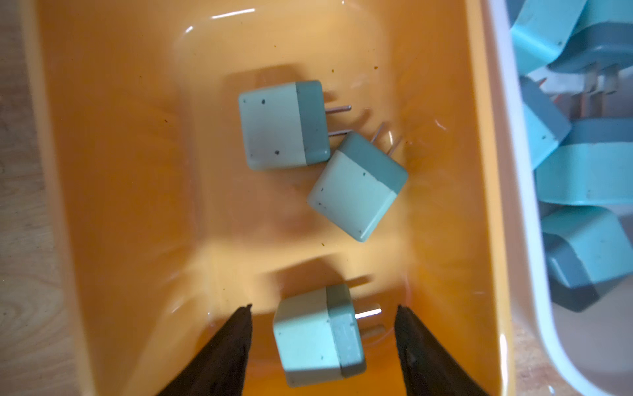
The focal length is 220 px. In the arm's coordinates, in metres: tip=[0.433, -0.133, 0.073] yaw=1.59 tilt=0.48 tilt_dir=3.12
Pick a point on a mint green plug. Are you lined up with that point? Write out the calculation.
Mint green plug: at (315, 338)
Going straight down, the gripper lands at: (318, 274)
Gap right in the image ≈ -0.002 m
Gap up in the image ≈ -0.024 m
Image right, in the arm's axes = (cos(yaw), sin(yaw)) = (cos(1.59), sin(1.59)) = (-0.019, 1.000)
Image up, in the arm's axes = (-sin(yaw), cos(yaw)) = (-1.000, -0.019)
Move = gap right × image right + gap up × image up = -0.002 × (-0.019, 1.000) + (-0.024) × (-1.000, -0.019) = (0.024, -0.002) m
Target = tip + move = (0.433, -0.133) + (0.024, -0.002) = (0.457, -0.135) m
Length of the move = √(0.024² + (-0.002)²) = 0.024 m
Lined up (within 0.02 m)? 0.024 ≥ 0.02, so no
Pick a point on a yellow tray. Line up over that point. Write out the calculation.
Yellow tray: at (136, 171)
Going straight down, the gripper lands at: (318, 274)
Gap right in the image ≈ -0.089 m
Gap up in the image ≈ 0.061 m
Image right, in the arm's axes = (cos(yaw), sin(yaw)) = (cos(1.59), sin(1.59)) = (-0.019, 1.000)
Image up, in the arm's axes = (-sin(yaw), cos(yaw)) = (-1.000, -0.019)
Move = gap right × image right + gap up × image up = -0.089 × (-0.019, 1.000) + 0.061 × (-1.000, -0.019) = (-0.059, -0.090) m
Target = tip + move = (0.433, -0.133) + (-0.059, -0.090) = (0.374, -0.223) m
Length of the move = √((-0.059)² + (-0.090)²) = 0.108 m
Already lined up (within 0.02 m)? 0.108 ≥ 0.02, so no
